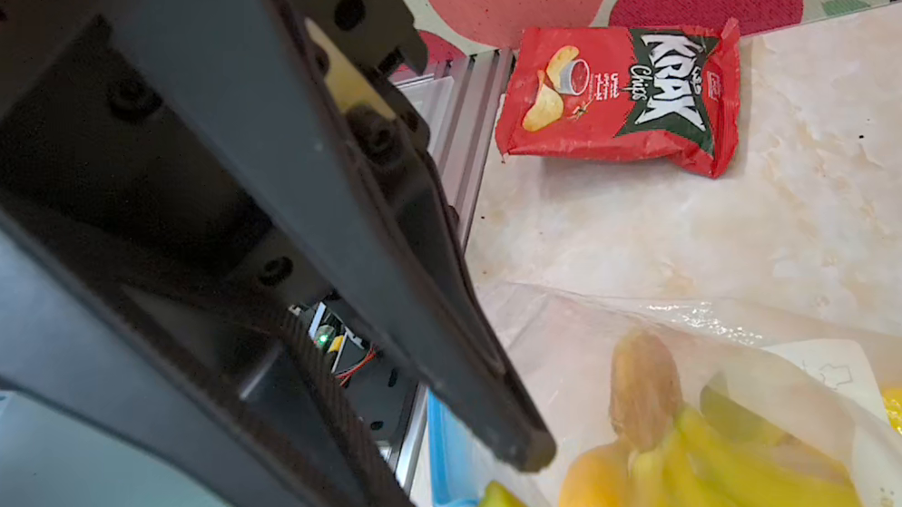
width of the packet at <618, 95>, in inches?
Best guess: 7.4 in.
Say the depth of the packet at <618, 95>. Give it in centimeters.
That's 49.0 cm.
